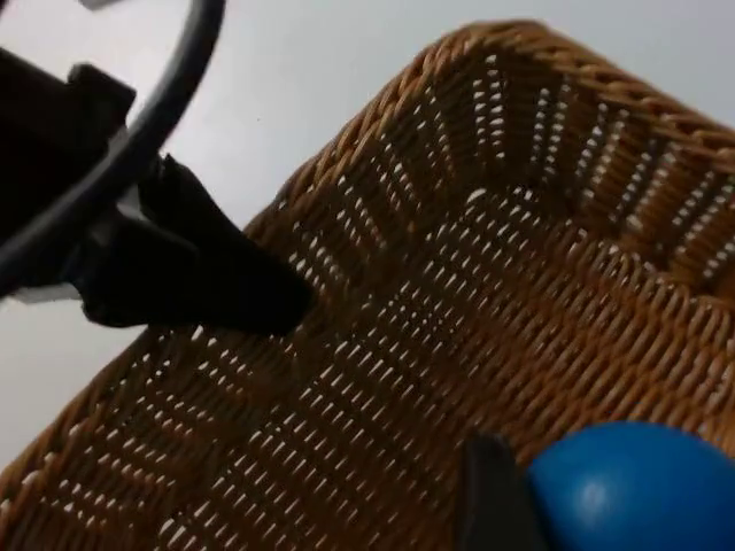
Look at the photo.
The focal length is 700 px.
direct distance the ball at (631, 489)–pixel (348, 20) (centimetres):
44.9
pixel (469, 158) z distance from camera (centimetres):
32.0
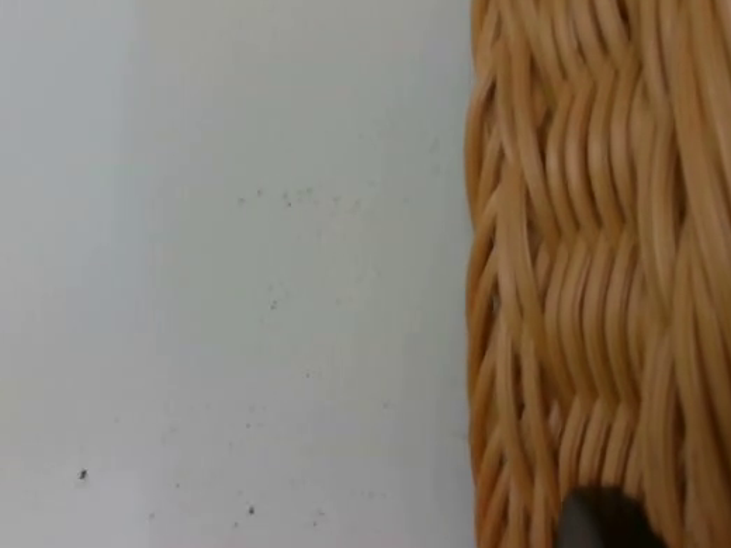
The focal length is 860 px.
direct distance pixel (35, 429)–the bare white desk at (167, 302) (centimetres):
3.2
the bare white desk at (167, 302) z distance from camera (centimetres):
16.1
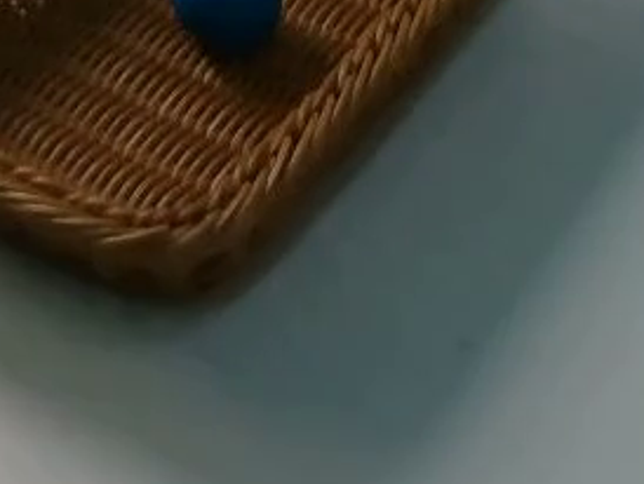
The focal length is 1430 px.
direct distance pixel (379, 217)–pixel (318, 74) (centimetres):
7.3
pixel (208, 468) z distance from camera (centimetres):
45.8
